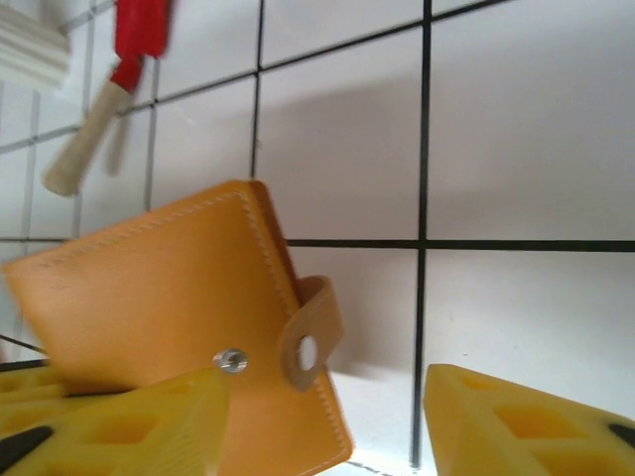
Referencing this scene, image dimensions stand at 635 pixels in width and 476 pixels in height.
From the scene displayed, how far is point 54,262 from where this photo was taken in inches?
4.17

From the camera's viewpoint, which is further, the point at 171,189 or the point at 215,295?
the point at 171,189

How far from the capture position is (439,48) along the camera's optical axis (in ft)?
0.56

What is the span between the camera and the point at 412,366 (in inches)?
6.57

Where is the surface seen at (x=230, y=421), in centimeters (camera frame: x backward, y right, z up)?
(-12.1, -2.7, -5.6)

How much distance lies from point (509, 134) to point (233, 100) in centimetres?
15.8

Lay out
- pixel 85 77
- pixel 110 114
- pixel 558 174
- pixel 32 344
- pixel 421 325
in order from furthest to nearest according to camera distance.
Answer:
pixel 32 344
pixel 85 77
pixel 110 114
pixel 421 325
pixel 558 174

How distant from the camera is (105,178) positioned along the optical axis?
310 millimetres

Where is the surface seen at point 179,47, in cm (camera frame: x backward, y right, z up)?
(-27.0, -9.6, 13.5)

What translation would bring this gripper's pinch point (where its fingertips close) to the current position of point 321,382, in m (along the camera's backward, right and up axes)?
(-0.031, -0.001, -0.010)

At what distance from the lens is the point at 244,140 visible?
0.754ft

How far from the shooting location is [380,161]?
0.18 m

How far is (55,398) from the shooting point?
11.7 centimetres

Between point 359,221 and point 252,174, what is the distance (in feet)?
0.25

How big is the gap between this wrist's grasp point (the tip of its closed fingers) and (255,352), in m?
0.03

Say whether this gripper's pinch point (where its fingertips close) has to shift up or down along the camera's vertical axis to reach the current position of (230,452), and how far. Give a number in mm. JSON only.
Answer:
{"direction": "down", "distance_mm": 32}

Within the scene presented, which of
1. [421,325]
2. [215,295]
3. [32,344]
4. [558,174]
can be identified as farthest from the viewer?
[32,344]

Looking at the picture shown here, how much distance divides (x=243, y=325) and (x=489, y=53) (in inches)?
5.65

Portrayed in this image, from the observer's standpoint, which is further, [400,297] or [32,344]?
[32,344]

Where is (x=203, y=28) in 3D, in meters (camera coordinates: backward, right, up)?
(-0.257, -0.075, 0.141)

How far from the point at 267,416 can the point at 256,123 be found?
6.38 inches

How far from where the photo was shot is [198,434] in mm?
74

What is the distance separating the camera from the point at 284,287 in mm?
115

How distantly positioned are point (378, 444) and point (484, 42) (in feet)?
0.58

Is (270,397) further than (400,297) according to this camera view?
No

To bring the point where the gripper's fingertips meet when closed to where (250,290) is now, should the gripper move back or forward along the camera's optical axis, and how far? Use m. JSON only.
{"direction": "forward", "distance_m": 0.020}
